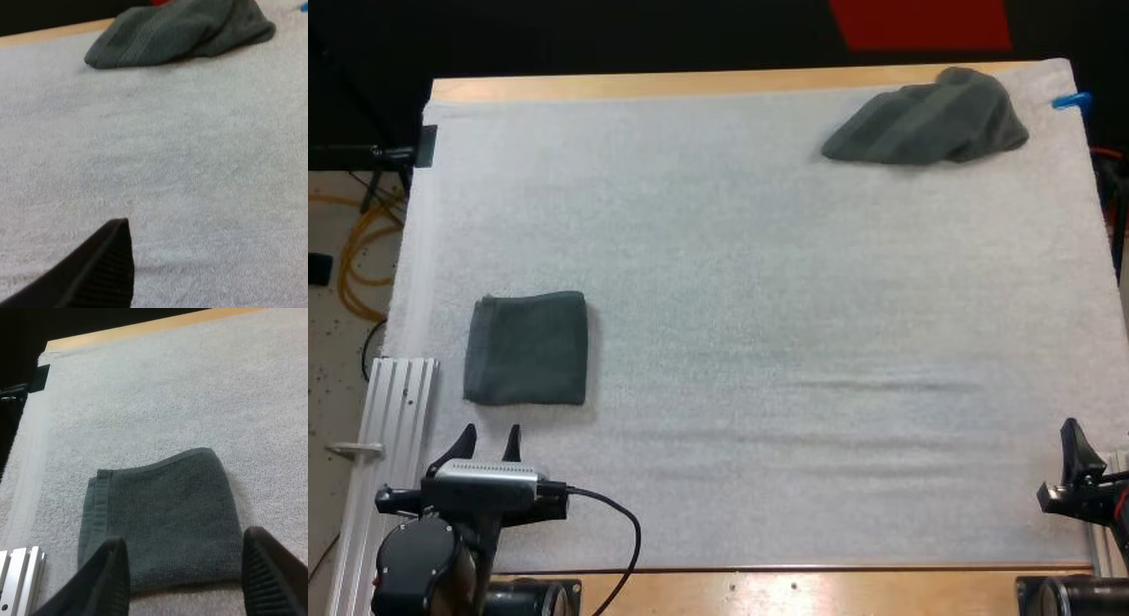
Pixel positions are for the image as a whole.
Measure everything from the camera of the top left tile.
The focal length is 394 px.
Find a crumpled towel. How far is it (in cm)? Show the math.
Location: (180, 29)
Edges: (94, 42), (264, 16)
Size in pixels = sqrt((264 - 94)^2 + (42 - 16)^2) = 172 px
Physical size: about 25.6 cm
Depth = focal length * physical size / size in pixels = 394 * 25.6 / 172 = 58.6 cm
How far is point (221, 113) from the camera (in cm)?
48.9
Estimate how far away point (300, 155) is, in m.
0.422
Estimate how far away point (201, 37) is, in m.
0.556
